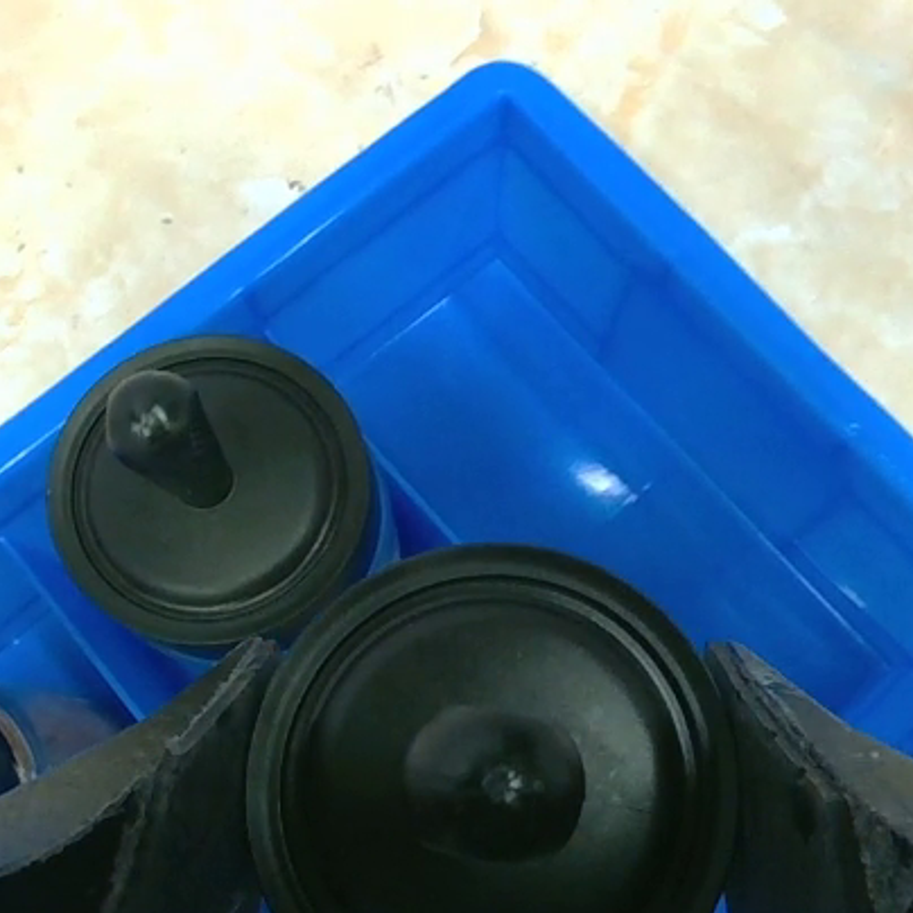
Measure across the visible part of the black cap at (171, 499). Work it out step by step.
True size ≈ 6.0 cm
Opposite edges: (52, 524), (369, 460)
Apparent size = √((369 − 52)² + (524 − 460)²) = 323 px
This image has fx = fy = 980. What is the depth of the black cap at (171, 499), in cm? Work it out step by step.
Depth = focal length × true size / apparent size = 980 × 6.0 / 323 = 18.2 cm
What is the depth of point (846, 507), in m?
0.245
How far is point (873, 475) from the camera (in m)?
0.226
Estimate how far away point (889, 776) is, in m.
0.095
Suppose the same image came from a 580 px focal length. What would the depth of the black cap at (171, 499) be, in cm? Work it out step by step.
Depth = focal length × true size / apparent size = 580 × 6.0 / 323 = 10.8 cm
